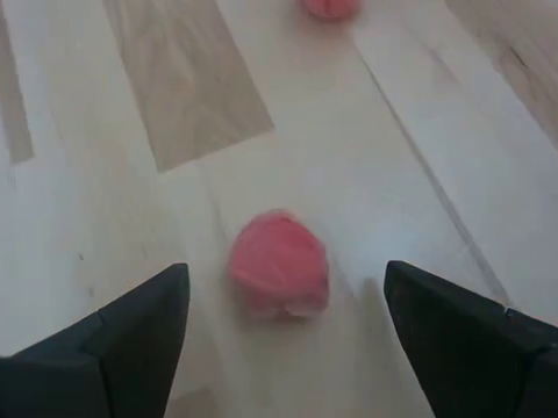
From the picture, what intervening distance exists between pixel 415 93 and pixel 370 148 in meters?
0.030

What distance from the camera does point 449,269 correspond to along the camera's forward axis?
127mm

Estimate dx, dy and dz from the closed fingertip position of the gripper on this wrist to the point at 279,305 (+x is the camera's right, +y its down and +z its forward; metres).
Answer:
(-0.003, 0.009, -0.001)

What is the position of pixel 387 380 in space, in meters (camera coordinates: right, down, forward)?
(0.033, 0.052, 0.116)

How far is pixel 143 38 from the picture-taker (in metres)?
0.158

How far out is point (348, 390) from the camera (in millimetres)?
115

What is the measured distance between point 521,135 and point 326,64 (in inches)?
3.01

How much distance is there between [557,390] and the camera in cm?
5.6

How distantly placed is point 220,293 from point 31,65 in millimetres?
128

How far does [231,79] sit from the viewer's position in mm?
151

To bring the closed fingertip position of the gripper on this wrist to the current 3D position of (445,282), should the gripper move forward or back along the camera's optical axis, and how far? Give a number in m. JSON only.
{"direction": "back", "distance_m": 0.017}

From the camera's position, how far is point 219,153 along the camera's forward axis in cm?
14.0

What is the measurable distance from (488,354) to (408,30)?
0.134 m

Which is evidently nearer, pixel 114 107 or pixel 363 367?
pixel 363 367

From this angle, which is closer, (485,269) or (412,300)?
(412,300)

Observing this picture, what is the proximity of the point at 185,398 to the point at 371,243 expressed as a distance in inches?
3.05

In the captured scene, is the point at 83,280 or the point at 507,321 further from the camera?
the point at 83,280

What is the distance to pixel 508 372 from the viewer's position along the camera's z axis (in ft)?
0.211

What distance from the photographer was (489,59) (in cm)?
15.3

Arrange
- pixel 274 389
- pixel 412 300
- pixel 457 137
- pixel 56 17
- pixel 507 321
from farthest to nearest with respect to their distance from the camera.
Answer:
pixel 56 17 > pixel 457 137 > pixel 274 389 > pixel 412 300 > pixel 507 321

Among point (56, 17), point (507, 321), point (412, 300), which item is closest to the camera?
point (507, 321)

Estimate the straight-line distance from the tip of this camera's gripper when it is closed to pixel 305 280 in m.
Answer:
0.006

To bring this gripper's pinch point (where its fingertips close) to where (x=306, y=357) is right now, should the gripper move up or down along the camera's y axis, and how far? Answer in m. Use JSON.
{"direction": "down", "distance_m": 0.027}

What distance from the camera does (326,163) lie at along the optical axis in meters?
0.139

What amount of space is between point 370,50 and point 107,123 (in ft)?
0.358

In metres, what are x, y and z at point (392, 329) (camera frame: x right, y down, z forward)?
(0.035, 0.038, 0.120)

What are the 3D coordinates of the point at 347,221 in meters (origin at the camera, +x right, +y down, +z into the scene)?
(0.023, 0.004, 0.132)
